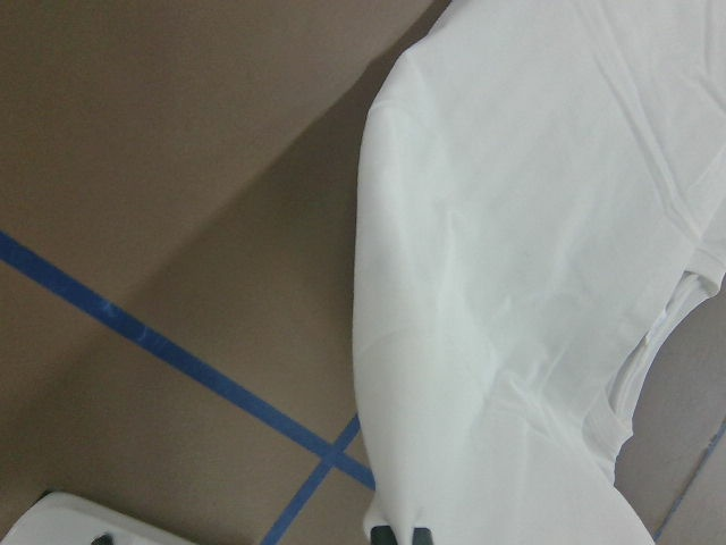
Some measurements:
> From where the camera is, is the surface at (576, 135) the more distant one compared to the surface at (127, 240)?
yes
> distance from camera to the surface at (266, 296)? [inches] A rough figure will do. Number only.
11
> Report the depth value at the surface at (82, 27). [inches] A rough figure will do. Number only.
9
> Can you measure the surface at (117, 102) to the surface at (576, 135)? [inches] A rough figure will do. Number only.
11
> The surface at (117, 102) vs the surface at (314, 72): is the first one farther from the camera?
no
